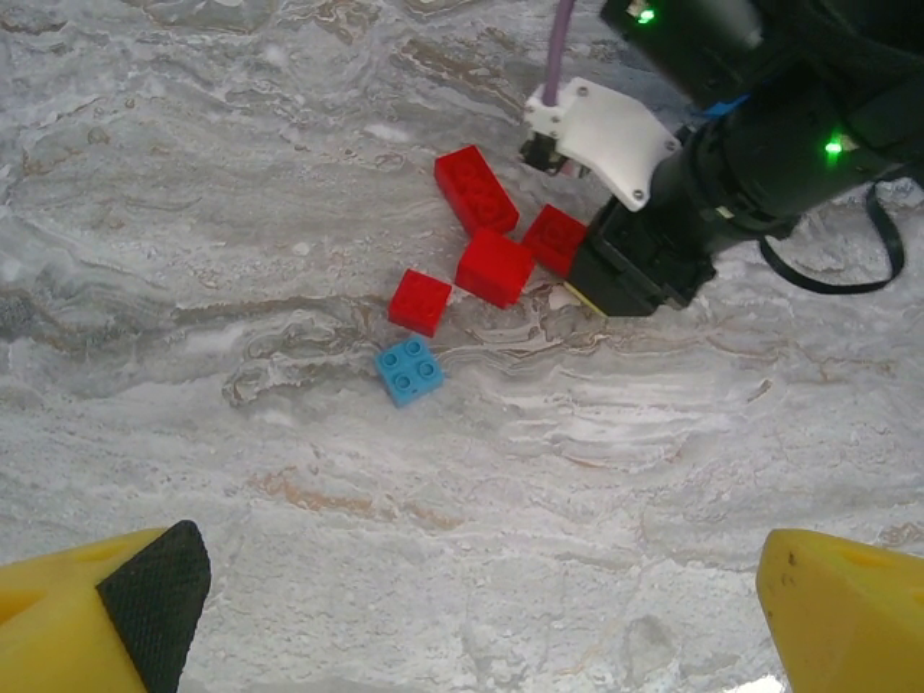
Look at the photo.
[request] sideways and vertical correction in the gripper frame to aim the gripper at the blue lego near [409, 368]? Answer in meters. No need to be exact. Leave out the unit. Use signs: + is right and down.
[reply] -0.04, 0.09
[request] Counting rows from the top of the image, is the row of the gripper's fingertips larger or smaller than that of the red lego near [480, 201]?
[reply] larger
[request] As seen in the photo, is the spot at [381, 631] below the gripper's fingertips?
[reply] yes
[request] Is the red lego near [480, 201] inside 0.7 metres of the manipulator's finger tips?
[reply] yes
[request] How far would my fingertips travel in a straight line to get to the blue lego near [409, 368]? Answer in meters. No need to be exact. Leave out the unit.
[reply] 0.25
